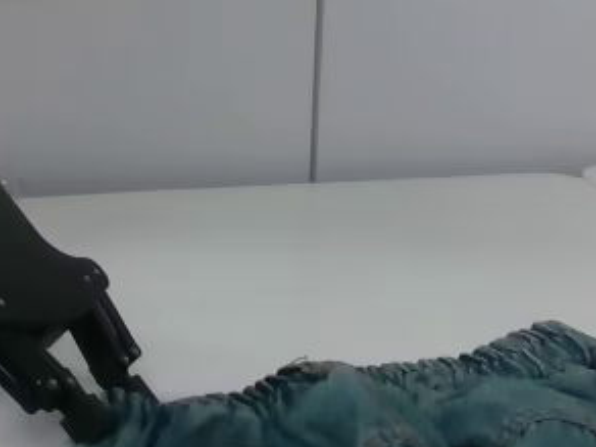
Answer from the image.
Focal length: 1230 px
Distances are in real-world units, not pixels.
Distance (the spot at pixel (535,394), the spot at pixel (478,113)) - 42.7 cm
Euclidean the spot at pixel (94,225)–the spot at pixel (390,90) - 24.6 cm
the spot at pixel (478,113) depth (from camera) - 93.7 cm
real distance the spot at pixel (523,296) to the spot at pixel (550,96) - 28.8 cm
the spot at pixel (390,90) z distance from camera - 91.1 cm
the spot at pixel (94,225) depth value - 80.6 cm
lens-to-spot at pixel (535,394) distance - 54.0 cm
the spot at pixel (523,296) depth (from camera) - 70.2 cm
